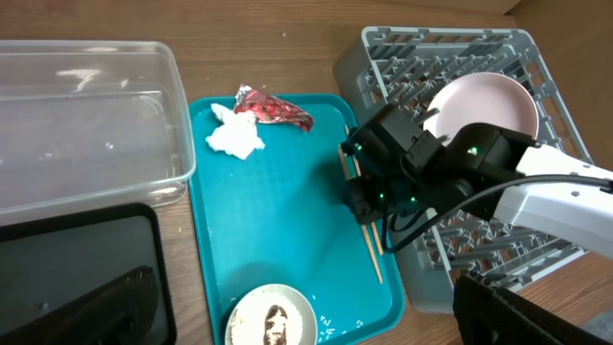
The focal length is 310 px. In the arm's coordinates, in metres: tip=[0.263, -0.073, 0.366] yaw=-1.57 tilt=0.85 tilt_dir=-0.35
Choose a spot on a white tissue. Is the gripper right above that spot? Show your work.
White tissue: at (235, 139)
Going straight down, the gripper lands at: (206, 279)
Gap right in the image ≈ 0.019 m
Gap up in the image ≈ 0.202 m
Image right, in the arm's axes = (cos(yaw), sin(yaw)) = (cos(-1.57), sin(-1.57)) = (0.001, -1.000)
Image up, in the arm's axes = (-sin(yaw), cos(yaw)) = (1.000, 0.001)
Move = gap right · image right + gap up · image up = 0.019 · (0.001, -1.000) + 0.202 · (1.000, 0.001) = (0.202, -0.019) m
Goal = tip + move = (0.263, -0.073) + (0.202, -0.019) = (0.465, -0.092) m
Length of the move = √(0.202² + (-0.019)²) = 0.203 m
Lined up (within 0.02 m)? 0.203 ≥ 0.02, so no
